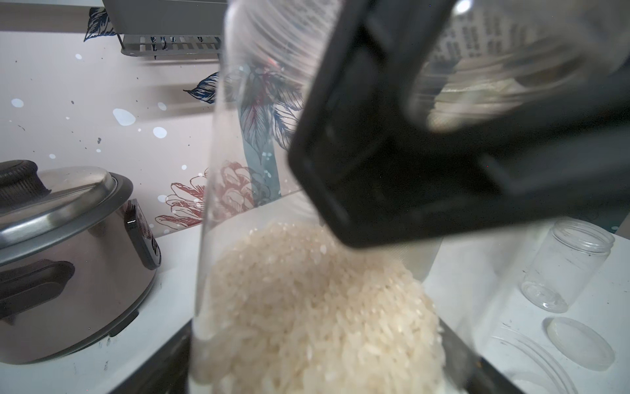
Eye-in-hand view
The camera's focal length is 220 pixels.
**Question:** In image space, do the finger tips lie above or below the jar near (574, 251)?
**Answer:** In the photo, the finger tips are below the jar near (574, 251).

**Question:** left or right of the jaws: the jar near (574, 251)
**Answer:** Going by the photo, right.

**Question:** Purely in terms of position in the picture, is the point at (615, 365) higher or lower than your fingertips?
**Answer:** In the picture, the point at (615, 365) appears lower than the fingertips.

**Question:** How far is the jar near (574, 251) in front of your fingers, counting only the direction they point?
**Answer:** Looks like 0.157 m.

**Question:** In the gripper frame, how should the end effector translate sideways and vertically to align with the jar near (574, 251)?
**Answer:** Move the gripper 0.333 m to the right and 0.101 m down.

